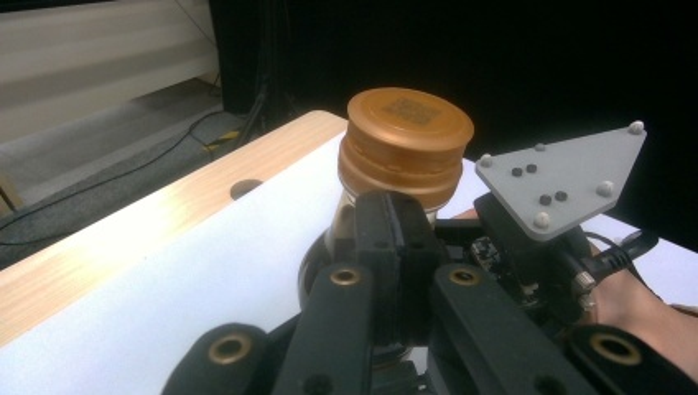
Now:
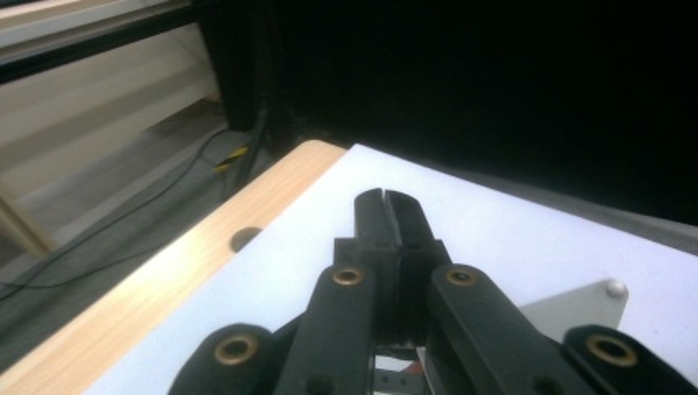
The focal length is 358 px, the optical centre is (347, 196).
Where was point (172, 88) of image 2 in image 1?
[171, 59]
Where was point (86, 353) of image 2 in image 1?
[60, 279]
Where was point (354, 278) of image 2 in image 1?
on the gripper
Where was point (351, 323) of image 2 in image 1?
on the gripper
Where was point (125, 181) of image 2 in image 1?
[108, 149]
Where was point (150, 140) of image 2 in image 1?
[139, 112]
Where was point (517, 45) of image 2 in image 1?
[529, 50]
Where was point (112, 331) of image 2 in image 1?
[92, 261]
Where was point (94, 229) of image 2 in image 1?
[68, 192]
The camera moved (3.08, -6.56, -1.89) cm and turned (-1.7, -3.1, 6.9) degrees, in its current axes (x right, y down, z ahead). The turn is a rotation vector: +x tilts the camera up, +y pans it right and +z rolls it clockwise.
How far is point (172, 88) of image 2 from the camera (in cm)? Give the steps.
In image 1: (171, 59)
Lens distortion: small
Corrected for the turn = (171, 59) rotated by (1.7, 3.1, -6.9) degrees = (177, 71)
Shift in y = 71 − 88 = -17 px
Pixels from centre = 71 − 196 = -125 px
Depth = (focal length × move down − pixels from centre × move ahead) ÷ shift = (358 × (-6.56) − (-125) × (-1.89)) ÷ (-17) = (-2348.48 − 236.25) ÷ (-17) = -2584.73 ÷ (-17) = 152.0 cm
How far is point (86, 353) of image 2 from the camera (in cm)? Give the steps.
In image 1: (60, 279)
Lens distortion: small
Corrected for the turn = (60, 279) rotated by (1.7, 3.1, -6.9) degrees = (103, 296)
Shift in y = 296 − 353 = -57 px
Pixels from centre = 296 − 196 = 100 px
Depth = (focal length × move down − pixels from centre × move ahead) ÷ shift = (358 × (-6.56) − 100 × (-1.89)) ÷ (-57) = (-2348.48 − (-189)) ÷ (-57) = -2159.48 ÷ (-57) = 37.9 cm
